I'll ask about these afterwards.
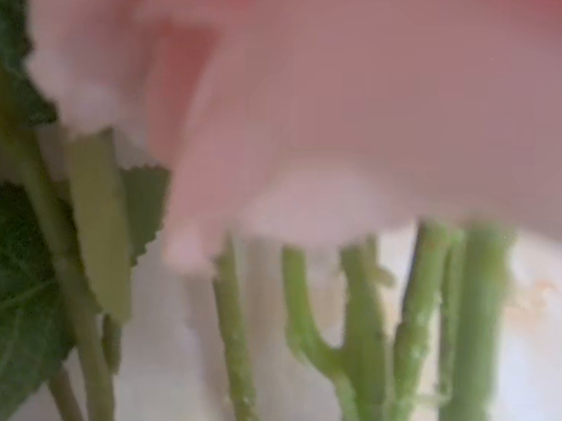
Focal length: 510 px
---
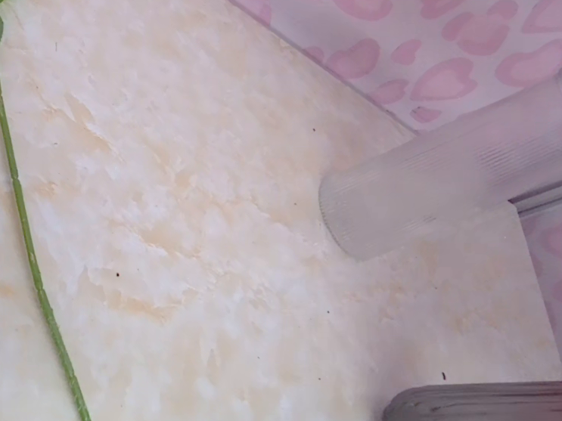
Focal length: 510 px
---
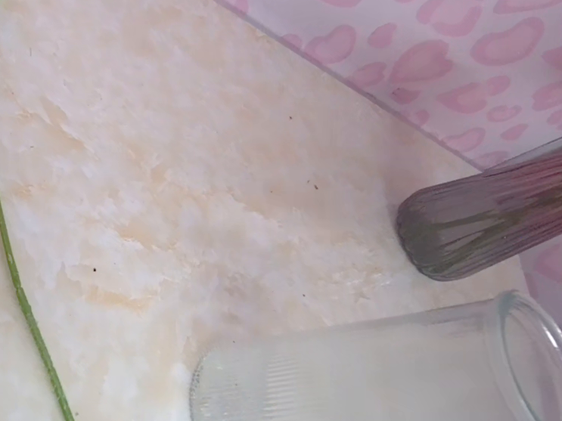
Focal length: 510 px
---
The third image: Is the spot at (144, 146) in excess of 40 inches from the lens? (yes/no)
No.
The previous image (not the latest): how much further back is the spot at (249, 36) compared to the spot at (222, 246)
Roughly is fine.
6 inches.
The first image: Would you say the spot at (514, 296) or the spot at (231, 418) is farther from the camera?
The spot at (514, 296).
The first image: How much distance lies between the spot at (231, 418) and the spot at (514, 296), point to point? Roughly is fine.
3 inches.
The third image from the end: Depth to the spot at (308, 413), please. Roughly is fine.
5 inches.
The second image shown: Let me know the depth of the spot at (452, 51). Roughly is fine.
28 inches.
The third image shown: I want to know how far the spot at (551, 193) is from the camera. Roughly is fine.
23 inches.
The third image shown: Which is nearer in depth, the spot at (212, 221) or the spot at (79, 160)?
The spot at (79, 160).
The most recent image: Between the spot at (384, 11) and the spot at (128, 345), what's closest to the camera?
The spot at (128, 345).
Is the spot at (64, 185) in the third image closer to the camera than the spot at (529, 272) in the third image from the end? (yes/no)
No.
